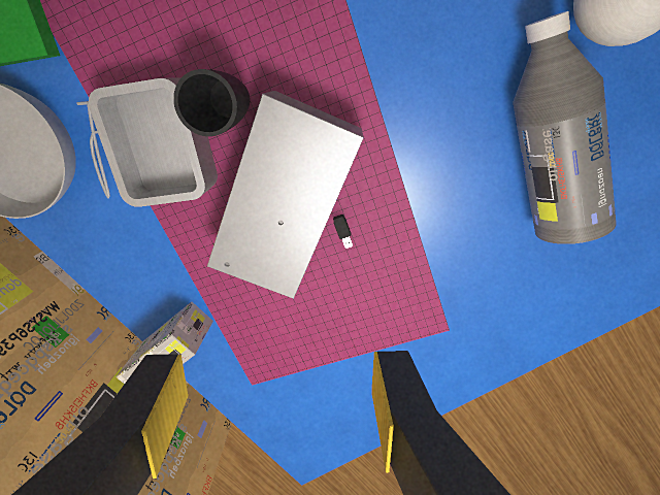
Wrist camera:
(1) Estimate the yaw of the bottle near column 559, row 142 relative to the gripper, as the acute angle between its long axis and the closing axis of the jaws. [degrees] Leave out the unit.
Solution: 70
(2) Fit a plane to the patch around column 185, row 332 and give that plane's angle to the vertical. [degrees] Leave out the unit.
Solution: 0
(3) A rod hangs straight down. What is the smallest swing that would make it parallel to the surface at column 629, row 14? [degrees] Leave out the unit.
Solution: 53
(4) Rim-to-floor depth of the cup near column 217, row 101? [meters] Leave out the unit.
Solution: 0.066
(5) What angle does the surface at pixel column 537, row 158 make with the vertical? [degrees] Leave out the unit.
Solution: 30
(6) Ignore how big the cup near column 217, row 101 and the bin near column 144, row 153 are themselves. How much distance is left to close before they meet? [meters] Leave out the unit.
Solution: 0.006
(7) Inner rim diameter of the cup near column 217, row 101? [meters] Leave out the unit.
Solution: 0.043
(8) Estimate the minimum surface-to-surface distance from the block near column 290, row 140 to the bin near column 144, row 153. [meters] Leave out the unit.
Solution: 0.026
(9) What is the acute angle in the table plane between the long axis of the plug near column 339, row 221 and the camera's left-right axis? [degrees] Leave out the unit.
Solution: 70
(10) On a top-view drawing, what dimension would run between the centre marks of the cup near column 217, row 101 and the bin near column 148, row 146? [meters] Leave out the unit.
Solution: 0.077
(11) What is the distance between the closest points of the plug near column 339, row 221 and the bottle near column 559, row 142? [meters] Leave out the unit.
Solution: 0.172
